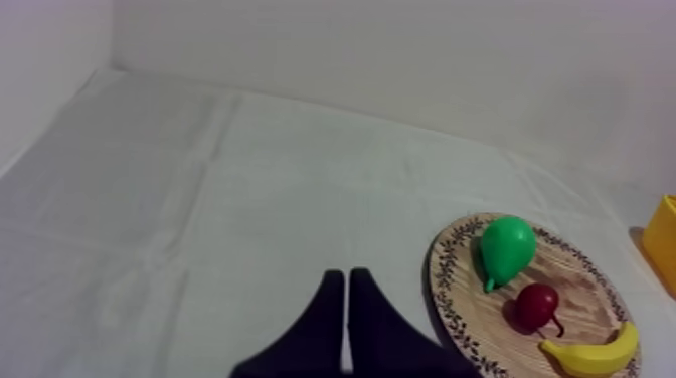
<question>What's the depth to the green pear located at (506, 250)?</question>
<answer>Around 400 mm.</answer>
<question>how much further is the surface at (543, 109) than the banana located at (594, 353) from the cam</question>
<answer>396 mm more distance.</answer>
<question>Checking: how far is the small red fruit located at (538, 304) from my camera right now?</question>
<answer>It's 348 mm away.</answer>
<question>Which is closer to where the photo was taken from, the round wooden board located at (484, 323) or the surface at (127, 154)?</question>
<answer>The closer one is the round wooden board located at (484, 323).</answer>
<question>Tell me the distance from the camera to the surface at (321, 134).</question>
<answer>About 598 mm.</answer>
<question>Looking at this photo, would you say the surface at (158, 226) is nearer to the camera than the surface at (168, 293)?</question>
<answer>No.</answer>
<question>Find the depth of the surface at (181, 92).</question>
<answer>Maybe 592 mm.</answer>
